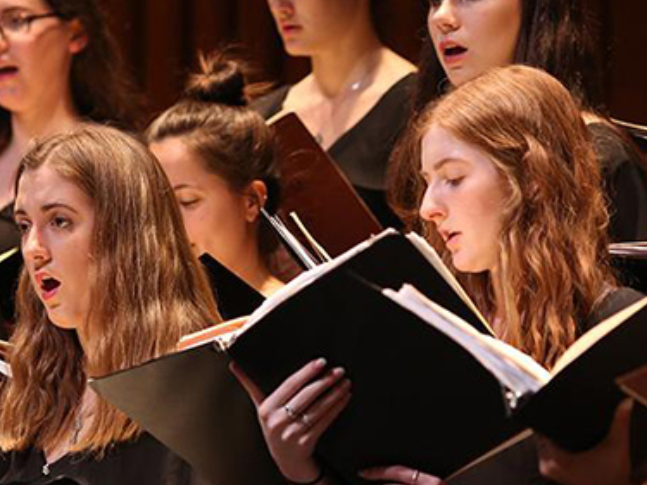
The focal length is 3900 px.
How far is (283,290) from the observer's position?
423 centimetres

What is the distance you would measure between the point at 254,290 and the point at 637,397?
232 cm

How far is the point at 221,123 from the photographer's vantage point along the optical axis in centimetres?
682

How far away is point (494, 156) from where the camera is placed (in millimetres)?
5025

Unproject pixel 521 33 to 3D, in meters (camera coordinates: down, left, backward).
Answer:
(-0.35, -0.33, -6.49)

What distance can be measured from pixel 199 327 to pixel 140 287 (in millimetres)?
103

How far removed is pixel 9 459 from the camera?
5605mm

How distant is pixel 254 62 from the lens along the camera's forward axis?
9541 millimetres

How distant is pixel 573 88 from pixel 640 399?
265 cm

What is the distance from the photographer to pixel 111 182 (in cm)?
558

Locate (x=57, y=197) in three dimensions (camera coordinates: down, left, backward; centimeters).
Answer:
(-6, 38, -560)

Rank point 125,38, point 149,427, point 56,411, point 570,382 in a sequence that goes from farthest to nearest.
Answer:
point 125,38 → point 56,411 → point 149,427 → point 570,382

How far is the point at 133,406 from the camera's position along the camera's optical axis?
4740 mm

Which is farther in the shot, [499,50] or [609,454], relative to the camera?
[499,50]

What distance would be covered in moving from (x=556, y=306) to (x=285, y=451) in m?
0.51

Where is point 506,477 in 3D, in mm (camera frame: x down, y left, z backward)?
(290, -226, -4820)

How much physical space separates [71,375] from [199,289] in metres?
0.23

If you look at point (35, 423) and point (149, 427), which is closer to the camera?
point (149, 427)

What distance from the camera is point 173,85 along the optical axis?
977 cm

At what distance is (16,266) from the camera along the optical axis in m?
6.93

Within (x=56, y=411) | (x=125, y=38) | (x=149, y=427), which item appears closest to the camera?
(x=149, y=427)

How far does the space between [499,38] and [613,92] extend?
2.22 metres

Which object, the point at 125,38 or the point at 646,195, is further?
the point at 125,38
